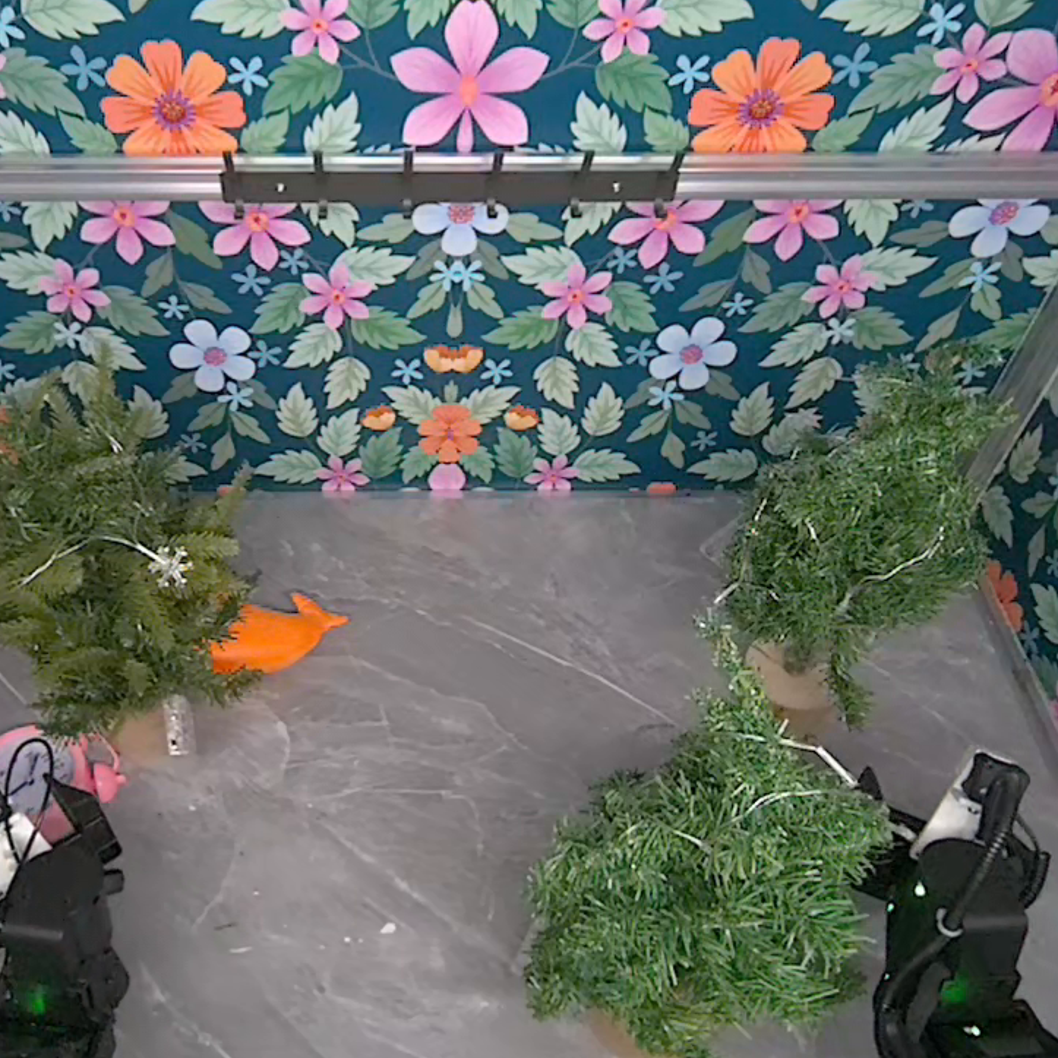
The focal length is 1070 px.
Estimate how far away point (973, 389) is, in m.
1.150
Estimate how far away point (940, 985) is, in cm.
66.1
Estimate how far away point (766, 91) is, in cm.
90.4
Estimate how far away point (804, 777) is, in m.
0.578
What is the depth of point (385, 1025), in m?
0.863
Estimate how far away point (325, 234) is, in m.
1.019
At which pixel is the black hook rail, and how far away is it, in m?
(237, 186), 0.933 m
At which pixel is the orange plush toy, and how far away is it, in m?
(264, 638), 1.060 m
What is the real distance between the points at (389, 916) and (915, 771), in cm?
51.8
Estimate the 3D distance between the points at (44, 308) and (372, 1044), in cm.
75.9
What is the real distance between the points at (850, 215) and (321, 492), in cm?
61.6
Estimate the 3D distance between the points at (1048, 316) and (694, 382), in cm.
34.1
